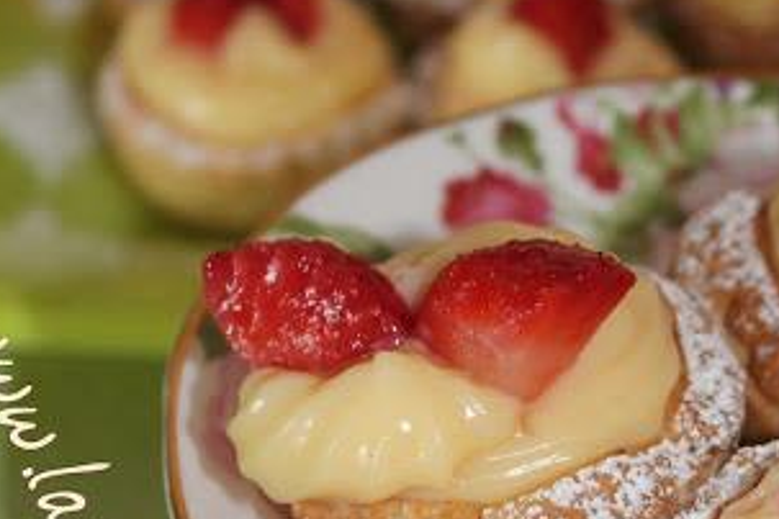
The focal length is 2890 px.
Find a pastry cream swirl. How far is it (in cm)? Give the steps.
Pixel: (456, 417)
Edges: (240, 453), (677, 381)
Size in the image = √((677 − 240)² + (453 − 381)²) = 443 px
Actual size ≈ 5.3 cm
Distance from the camera = focal length × actual size ÷ size in the image = 2890 × 5.3 ÷ 443 = 34.6 cm
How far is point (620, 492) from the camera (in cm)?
34.7
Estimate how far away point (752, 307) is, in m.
0.38
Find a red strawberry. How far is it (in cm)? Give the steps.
Pixel: (520, 312)
Edges: (420, 337), (633, 278)
Size in the image = √((633 − 420)² + (337 − 278)²) = 221 px
Actual size ≈ 2.6 cm
Distance from the camera = focal length × actual size ÷ size in the image = 2890 × 2.6 ÷ 221 = 34.0 cm
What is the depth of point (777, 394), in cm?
37.8
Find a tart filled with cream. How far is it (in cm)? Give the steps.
Pixel: (479, 420)
Edges: (212, 312), (710, 471)
Size in the image = √((710 − 212)² + (471 − 312)²) = 523 px
Actual size ≈ 6.3 cm
Distance from the camera = focal length × actual size ÷ size in the image = 2890 × 6.3 ÷ 523 = 34.8 cm
